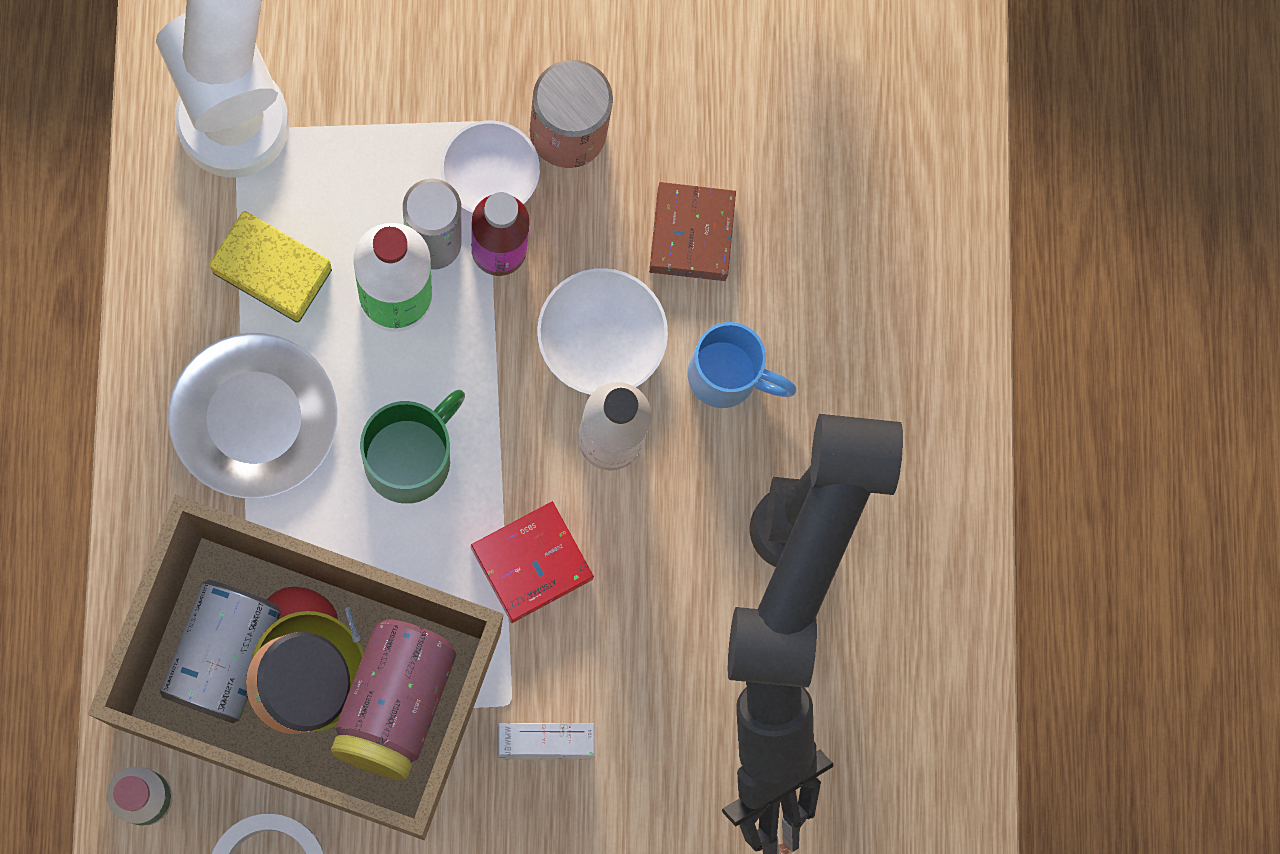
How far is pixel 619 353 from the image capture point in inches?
95.57

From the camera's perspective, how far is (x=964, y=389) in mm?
2448

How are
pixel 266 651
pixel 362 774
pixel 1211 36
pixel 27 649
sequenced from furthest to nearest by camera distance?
pixel 1211 36
pixel 27 649
pixel 362 774
pixel 266 651

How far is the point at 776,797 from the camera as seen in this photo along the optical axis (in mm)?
2154

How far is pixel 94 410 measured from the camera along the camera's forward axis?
3020mm

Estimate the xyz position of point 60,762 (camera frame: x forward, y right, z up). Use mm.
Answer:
(2943, -664, -384)

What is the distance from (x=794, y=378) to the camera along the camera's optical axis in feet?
8.002

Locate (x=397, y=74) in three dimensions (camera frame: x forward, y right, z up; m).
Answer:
(2.467, -0.233, 0.338)

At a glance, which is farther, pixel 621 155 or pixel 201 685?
pixel 621 155

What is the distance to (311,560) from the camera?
2.225 meters

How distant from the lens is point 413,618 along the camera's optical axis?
236.7 centimetres

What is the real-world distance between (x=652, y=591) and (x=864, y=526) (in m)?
0.210

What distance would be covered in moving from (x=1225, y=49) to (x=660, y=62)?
1012 millimetres

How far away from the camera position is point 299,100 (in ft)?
8.055

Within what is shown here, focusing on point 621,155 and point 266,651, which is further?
point 621,155

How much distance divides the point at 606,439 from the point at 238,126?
1.469 ft

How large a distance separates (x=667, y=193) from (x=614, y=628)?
41.5cm
